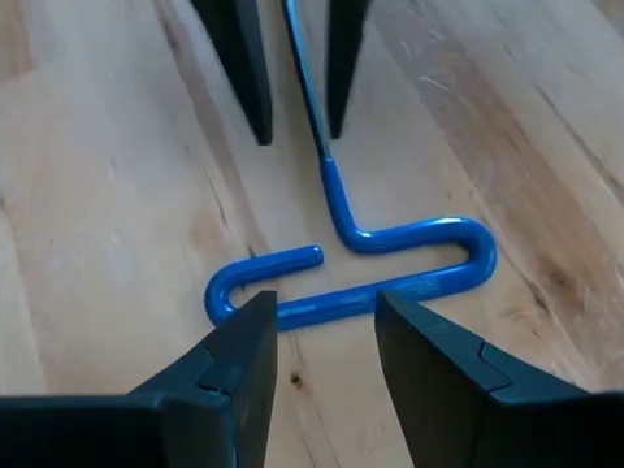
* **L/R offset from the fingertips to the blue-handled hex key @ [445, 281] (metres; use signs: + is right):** +0.043
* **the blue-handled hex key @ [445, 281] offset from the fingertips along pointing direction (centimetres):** 3.7
